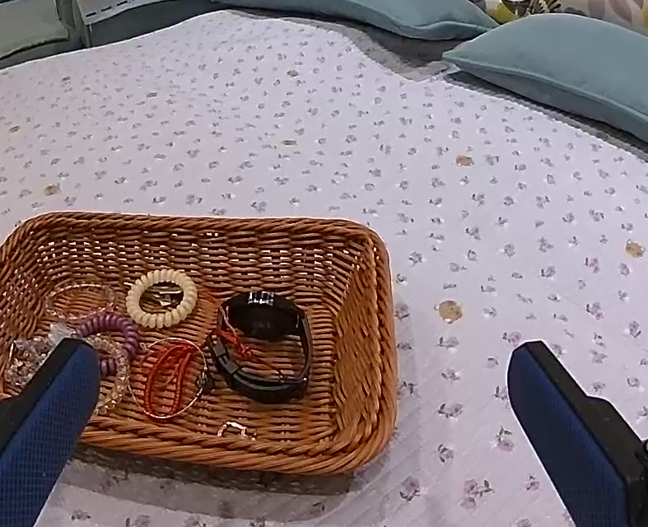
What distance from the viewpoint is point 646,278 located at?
0.41 meters

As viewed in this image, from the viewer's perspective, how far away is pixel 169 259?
14.75 inches

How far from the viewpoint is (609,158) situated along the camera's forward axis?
0.55 meters

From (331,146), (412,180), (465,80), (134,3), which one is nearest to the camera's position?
(412,180)

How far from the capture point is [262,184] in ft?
1.70

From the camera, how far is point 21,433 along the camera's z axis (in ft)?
0.25

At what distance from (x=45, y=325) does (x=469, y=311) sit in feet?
1.06

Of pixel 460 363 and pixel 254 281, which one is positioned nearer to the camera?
pixel 460 363

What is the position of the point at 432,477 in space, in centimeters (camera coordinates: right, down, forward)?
(6.3, 12.5, 27.2)

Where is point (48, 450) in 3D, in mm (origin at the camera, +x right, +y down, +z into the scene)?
(-54, 39, 85)

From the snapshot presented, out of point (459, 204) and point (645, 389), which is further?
point (459, 204)

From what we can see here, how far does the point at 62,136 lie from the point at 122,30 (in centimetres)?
56.7

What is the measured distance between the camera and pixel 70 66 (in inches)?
33.30

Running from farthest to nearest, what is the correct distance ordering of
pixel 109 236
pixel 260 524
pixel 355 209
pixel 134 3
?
pixel 134 3, pixel 355 209, pixel 109 236, pixel 260 524

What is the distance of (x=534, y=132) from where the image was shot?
1.978 ft

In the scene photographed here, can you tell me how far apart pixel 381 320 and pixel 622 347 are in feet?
0.70

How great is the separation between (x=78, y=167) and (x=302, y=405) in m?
0.41

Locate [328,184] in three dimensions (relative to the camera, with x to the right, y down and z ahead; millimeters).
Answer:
(4, -84, 529)

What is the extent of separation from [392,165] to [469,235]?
14.2 centimetres

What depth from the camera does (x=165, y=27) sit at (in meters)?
1.08

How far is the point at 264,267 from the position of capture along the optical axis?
1.221ft

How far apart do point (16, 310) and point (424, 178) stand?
423mm

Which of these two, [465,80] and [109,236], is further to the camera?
[465,80]
